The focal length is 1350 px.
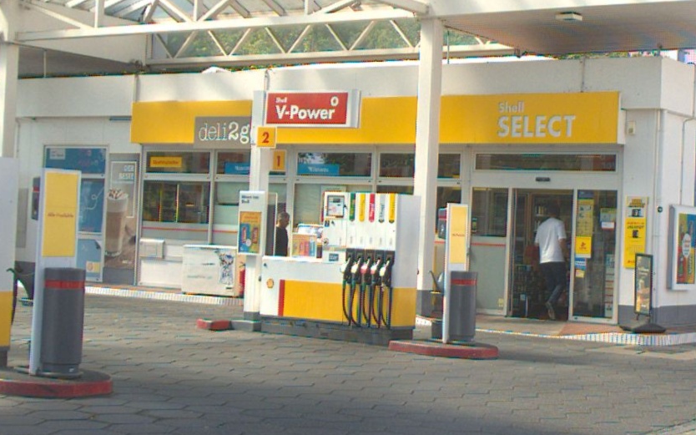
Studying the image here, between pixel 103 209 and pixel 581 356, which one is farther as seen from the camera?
pixel 103 209

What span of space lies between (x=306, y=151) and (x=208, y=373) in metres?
12.5

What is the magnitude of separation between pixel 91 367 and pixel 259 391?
157cm

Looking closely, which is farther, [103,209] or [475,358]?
[103,209]

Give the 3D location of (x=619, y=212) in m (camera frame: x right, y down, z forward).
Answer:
(4.46, -0.07, 21.84)

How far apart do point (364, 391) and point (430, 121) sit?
10528 millimetres

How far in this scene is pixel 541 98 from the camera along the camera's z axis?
2243 centimetres

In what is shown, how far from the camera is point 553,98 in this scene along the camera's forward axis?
2226cm

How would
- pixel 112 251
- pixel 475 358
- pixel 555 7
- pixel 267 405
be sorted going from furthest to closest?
pixel 112 251 → pixel 555 7 → pixel 475 358 → pixel 267 405

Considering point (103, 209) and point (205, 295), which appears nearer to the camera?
point (205, 295)

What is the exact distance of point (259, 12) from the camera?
3045 cm

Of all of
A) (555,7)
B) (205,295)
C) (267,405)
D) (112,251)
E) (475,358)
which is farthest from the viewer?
(112,251)

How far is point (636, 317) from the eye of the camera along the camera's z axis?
829 inches

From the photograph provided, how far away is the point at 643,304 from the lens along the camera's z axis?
2095cm

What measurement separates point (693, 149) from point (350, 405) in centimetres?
1254

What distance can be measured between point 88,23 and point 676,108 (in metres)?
14.9

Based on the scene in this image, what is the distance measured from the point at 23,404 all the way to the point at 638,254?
41.6 ft

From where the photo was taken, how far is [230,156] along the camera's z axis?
3077cm

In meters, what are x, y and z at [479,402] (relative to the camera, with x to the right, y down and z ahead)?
(1.25, 1.68, 12.76)

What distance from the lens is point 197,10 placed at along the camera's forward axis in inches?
1040

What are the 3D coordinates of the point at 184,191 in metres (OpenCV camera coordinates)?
(-3.52, -0.54, 29.68)

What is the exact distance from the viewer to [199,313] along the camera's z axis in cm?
2200

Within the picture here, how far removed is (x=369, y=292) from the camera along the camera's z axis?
1814 cm
